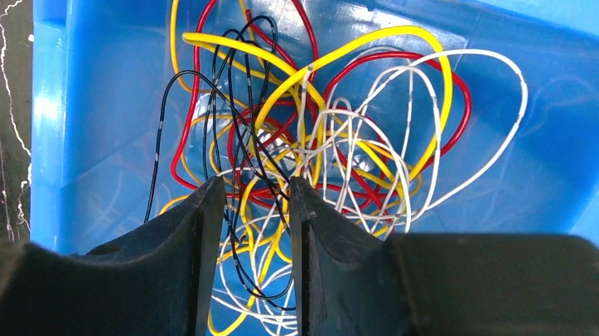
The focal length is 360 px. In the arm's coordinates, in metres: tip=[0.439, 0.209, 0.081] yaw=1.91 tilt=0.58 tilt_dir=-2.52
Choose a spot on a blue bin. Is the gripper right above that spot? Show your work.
Blue bin: pixel (519, 2)
Where the gripper would land: (272, 148)
Offset right in the picture ≈ 0.067 m
Offset up in the picture ≈ 0.067 m
Picture right, in the arm's axes = (cos(yaw), sin(yaw)) = (cos(1.91), sin(1.91)) = (-0.333, 0.943)
Picture up, in the arm's axes = (-sin(yaw), cos(yaw)) = (-0.943, -0.333)
Move = offset right × picture right + offset up × picture up = 0.067 × (-0.333, 0.943) + 0.067 × (-0.943, -0.333) = (-0.085, 0.041) m
Target = tip + move = (0.439, 0.209) + (-0.085, 0.041) = (0.354, 0.250) m
Length of the move = √((-0.085)² + 0.041²) = 0.094 m
Lined up (within 0.02 m)? 0.094 ≥ 0.02, so no
